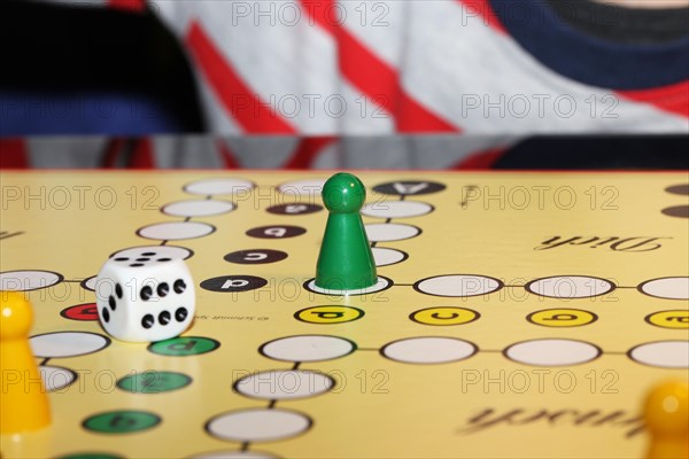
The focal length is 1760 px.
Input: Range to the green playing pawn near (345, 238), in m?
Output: The depth is 0.378 metres.
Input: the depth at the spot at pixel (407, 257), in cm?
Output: It's roughly 40.0 centimetres from the lens.
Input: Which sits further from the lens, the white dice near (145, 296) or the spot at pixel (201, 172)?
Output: The spot at pixel (201, 172) is the more distant one.
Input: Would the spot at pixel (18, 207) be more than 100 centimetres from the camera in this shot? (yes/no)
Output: No
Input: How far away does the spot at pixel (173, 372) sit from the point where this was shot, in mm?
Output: About 331 millimetres from the camera.
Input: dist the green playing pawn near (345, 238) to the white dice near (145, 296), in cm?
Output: ~5.4 centimetres
